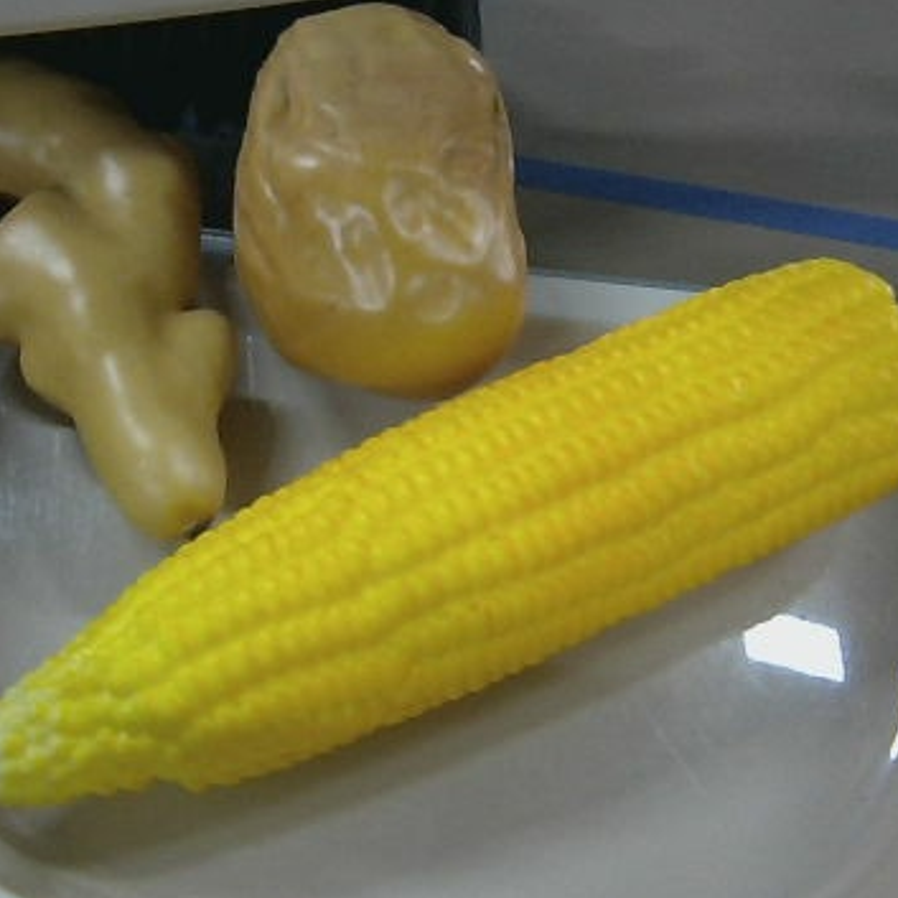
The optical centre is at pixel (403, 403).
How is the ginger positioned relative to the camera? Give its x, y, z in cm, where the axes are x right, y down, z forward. (-5.6, -2.0, 21.8)
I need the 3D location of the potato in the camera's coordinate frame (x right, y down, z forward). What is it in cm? (-0.4, -3.6, 20.2)
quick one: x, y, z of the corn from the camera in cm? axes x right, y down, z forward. (1.6, 2.2, 18.7)
